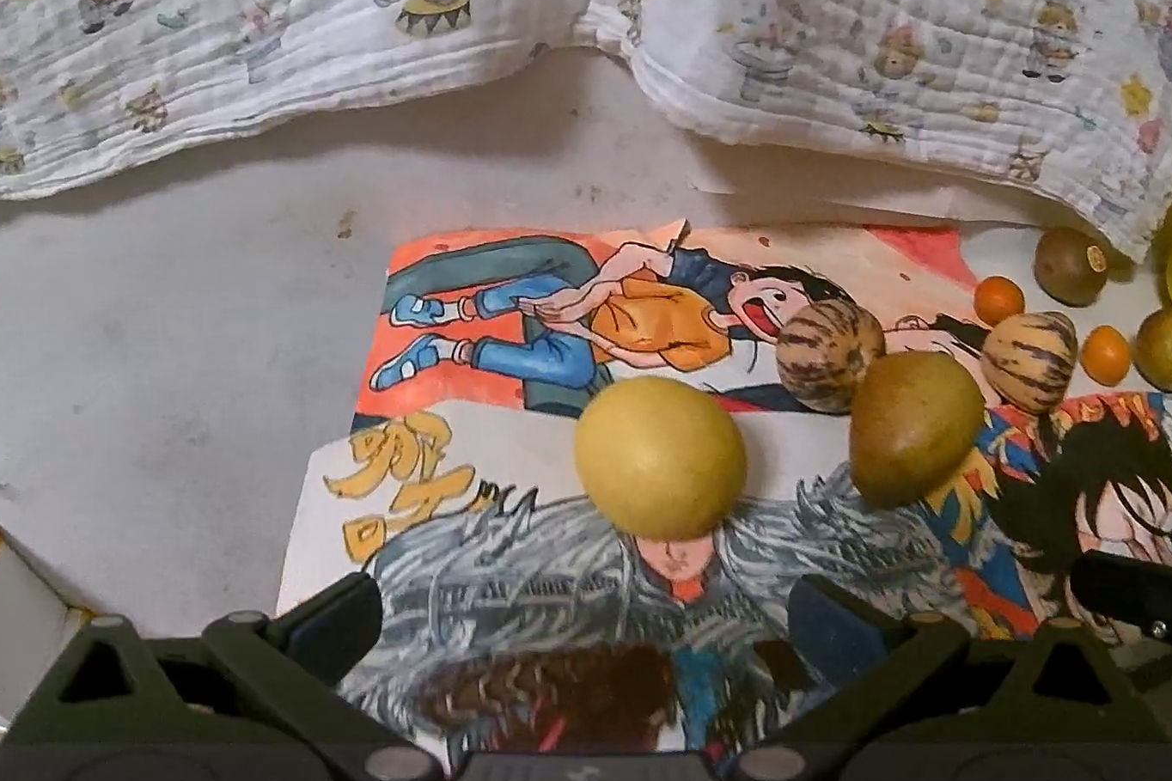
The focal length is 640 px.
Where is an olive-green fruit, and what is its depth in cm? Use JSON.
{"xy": [913, 427], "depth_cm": 21.9}
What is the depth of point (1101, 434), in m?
0.26
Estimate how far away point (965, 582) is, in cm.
21.3
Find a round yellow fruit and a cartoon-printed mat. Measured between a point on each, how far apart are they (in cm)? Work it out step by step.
Round yellow fruit: at (659, 460), depth ≈ 20.7 cm
Cartoon-printed mat: at (492, 344), depth ≈ 30.3 cm
Gap across the image ≈ 8.5 cm
Depth gap = 30.3 - 20.7 = 9.6 cm
Distance = sqrt(gap across the image^2 + depth gap^2) = sqrt(8.5^2 + 9.6^2) = 12.8 cm
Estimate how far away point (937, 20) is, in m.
0.26
